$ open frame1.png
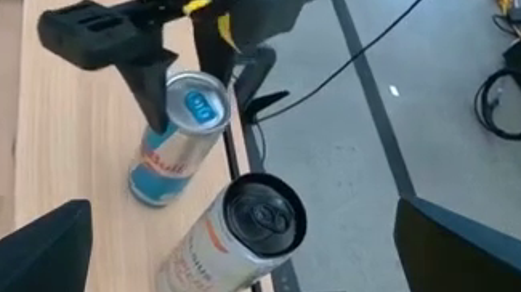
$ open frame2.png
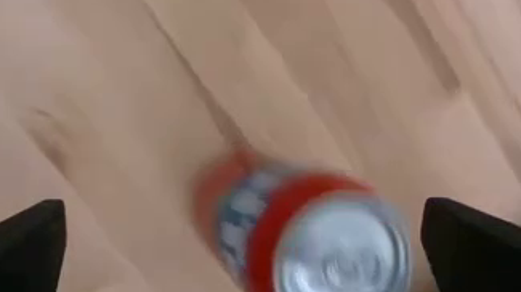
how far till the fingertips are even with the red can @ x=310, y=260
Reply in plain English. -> Around 0.059 metres to go.
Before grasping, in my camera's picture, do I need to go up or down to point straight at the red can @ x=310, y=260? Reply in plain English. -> The gripper should go down.
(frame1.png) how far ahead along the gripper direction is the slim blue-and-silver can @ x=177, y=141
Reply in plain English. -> 0.246 metres.
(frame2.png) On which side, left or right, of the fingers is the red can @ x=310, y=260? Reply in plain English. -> Confirmed: right.
